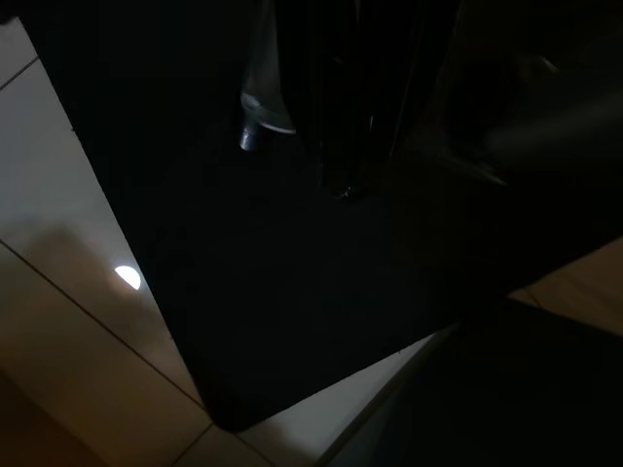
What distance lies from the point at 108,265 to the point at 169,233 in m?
0.096

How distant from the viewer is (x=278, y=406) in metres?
0.631

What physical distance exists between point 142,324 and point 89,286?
0.093 meters

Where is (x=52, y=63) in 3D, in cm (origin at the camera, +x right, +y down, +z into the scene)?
(-35.0, -23.8, 51.3)

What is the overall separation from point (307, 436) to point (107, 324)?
36.7cm

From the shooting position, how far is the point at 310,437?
647 mm

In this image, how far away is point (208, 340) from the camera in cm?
59.6

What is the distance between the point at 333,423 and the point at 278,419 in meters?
0.095

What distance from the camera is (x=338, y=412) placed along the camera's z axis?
65.5 cm

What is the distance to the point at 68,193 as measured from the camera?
0.533 metres

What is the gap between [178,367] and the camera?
590 millimetres

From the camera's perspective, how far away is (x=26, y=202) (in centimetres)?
52.1

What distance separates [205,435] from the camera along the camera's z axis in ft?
1.994

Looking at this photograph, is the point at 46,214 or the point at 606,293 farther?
the point at 606,293

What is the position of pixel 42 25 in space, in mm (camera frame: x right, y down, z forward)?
(-358, -285, 507)

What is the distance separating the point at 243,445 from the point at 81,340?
30.1 centimetres

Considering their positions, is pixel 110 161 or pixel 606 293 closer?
pixel 110 161

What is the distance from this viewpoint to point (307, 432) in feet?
2.117

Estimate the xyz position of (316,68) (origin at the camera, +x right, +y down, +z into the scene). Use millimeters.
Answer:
(1, -31, 69)

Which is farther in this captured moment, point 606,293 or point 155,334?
point 606,293

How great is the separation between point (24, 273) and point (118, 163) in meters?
0.199
